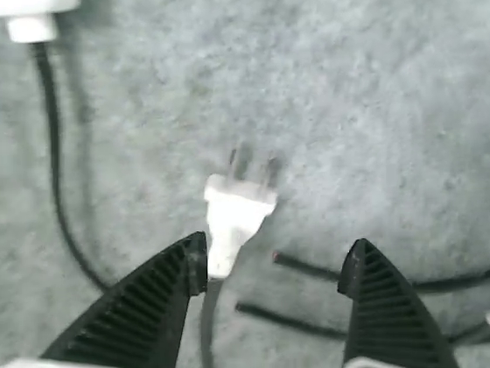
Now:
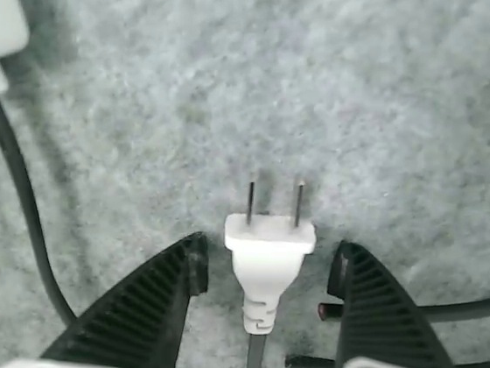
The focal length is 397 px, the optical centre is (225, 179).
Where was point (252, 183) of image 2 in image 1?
[234, 150]
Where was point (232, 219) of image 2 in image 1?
[213, 178]
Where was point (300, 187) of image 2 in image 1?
[270, 161]
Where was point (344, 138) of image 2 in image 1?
[313, 129]
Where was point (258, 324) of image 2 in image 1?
[219, 266]
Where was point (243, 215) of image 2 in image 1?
[223, 177]
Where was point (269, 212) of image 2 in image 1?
[244, 178]
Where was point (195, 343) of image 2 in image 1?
hidden
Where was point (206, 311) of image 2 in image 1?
hidden
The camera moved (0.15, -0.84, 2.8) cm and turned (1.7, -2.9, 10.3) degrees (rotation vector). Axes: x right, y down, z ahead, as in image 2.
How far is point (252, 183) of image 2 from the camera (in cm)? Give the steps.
Same point in image 1: (234, 150)
Lens distortion: small
Without the rotation = (234, 150) rotated by (-1.7, 2.9, -10.3) degrees = (250, 159)
Shift in y = 159 - 183 = -24 px
Pixels from centre = 159 - 179 = -20 px
Depth = (focal length × move down - pixels from centre × move ahead) / shift = (397 × (-0.84) - (-20) × 2.8) / (-24) = (-333.48 - (-56)) / (-24) = -277.48 / (-24) = 11.6 cm
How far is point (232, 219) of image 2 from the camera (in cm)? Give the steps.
Same point in image 1: (213, 178)
Lens distortion: small
Without the rotation = (213, 178) rotated by (-1.7, 2.9, -10.3) degrees = (234, 190)
Shift in y = 190 - 219 = -29 px
Pixels from centre = 190 - 179 = 11 px
Depth = (focal length × move down - pixels from centre × move ahead) / shift = (397 × (-0.84) - 11 × 2.8) / (-29) = (-333.48 - 30.8) / (-29) = -364.28 / (-29) = 12.6 cm
